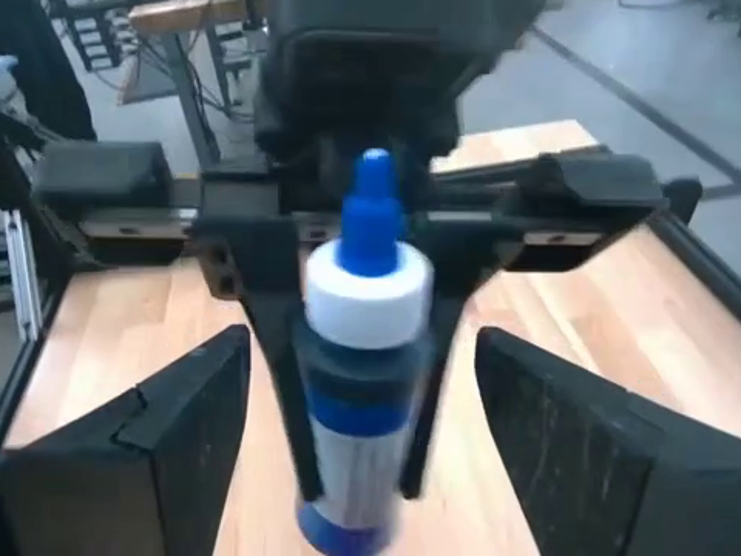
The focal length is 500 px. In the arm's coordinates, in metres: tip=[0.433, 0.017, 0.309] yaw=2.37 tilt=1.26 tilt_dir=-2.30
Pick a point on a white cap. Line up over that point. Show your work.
White cap: at (368, 301)
Where the gripper would land: (363, 362)
Error right in the image: about 0.004 m
Error up in the image: about 0.002 m
Image right, in the arm's axes = (cos(yaw), sin(yaw)) = (cos(2.37), sin(2.37)) = (-0.717, 0.697)
Image up, in the arm's axes = (-sin(yaw), cos(yaw)) = (-0.697, -0.717)
Move = error right * image right + error up * image up = 0.004 * (-0.717, 0.697) + 0.002 * (-0.697, -0.717) = (-0.004, 0.001) m
New position = tip + move = (0.433, 0.017) + (-0.004, 0.001) = (0.429, 0.018) m
Length of the move = sqrt((-0.004)^2 + 0.001^2) = 0.004 m
Already lined up (within 0.02 m)? 0.004 < 0.02, so yes
